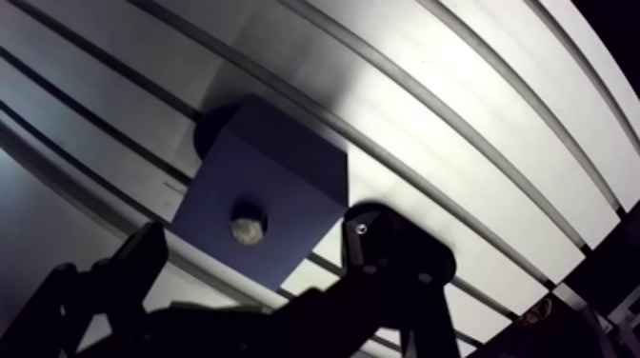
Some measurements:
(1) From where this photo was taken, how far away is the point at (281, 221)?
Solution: Approximately 190 millimetres.
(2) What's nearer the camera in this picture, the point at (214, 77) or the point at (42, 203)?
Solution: Going with the point at (214, 77).
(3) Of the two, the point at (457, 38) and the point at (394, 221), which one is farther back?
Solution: It's the point at (394, 221).
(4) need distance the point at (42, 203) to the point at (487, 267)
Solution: Roughly 407 millimetres in a straight line.
